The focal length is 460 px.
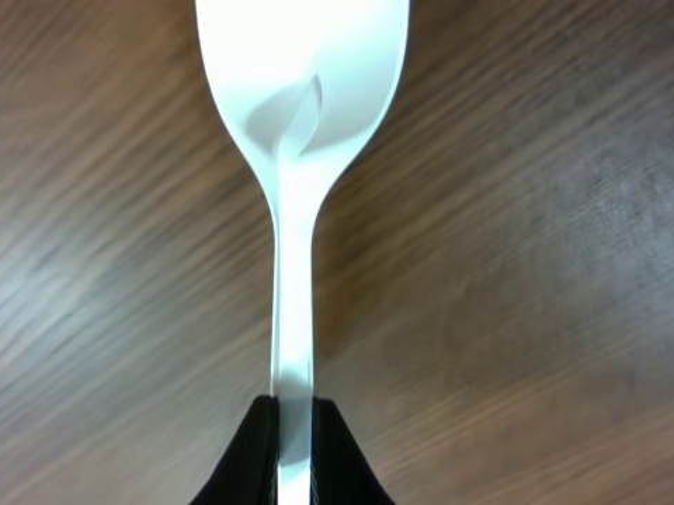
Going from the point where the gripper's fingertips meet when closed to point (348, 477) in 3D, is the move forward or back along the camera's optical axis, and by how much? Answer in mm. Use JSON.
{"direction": "back", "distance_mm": 33}

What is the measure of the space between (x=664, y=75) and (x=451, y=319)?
0.062 metres

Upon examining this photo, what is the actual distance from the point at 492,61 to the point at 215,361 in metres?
0.087

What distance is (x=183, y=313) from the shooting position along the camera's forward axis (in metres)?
0.102

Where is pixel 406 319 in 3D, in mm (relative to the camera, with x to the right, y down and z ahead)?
(15, 15, 105)

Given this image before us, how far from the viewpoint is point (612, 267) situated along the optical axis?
0.337 feet

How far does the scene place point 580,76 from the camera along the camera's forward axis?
90 mm

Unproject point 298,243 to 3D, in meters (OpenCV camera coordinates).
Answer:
(-0.008, -0.002, 0.090)

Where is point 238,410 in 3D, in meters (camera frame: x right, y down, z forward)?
(-0.025, 0.039, 0.111)

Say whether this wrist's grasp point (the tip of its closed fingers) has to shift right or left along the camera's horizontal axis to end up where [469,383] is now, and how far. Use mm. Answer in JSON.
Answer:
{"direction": "right", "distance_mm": 40}

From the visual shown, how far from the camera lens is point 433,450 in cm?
11.7

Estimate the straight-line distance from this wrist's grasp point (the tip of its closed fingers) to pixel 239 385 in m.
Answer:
0.020

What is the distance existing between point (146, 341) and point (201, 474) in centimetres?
4.1

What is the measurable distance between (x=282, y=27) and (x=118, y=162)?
0.140 ft

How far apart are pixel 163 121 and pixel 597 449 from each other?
0.128 metres

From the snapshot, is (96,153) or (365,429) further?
(365,429)

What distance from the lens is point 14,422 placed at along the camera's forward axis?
0.109 m

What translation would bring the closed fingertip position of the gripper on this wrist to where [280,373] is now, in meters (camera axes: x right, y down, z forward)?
(-0.003, -0.009, 0.001)

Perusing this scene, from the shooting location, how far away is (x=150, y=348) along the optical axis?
10.4 cm

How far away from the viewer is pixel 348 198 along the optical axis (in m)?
0.095

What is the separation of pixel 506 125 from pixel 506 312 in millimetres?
41

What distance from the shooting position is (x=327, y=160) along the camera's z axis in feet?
0.286

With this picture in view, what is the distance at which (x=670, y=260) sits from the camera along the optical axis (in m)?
0.103

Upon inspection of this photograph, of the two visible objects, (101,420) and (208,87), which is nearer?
(208,87)

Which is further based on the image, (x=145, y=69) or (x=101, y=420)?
(x=101, y=420)
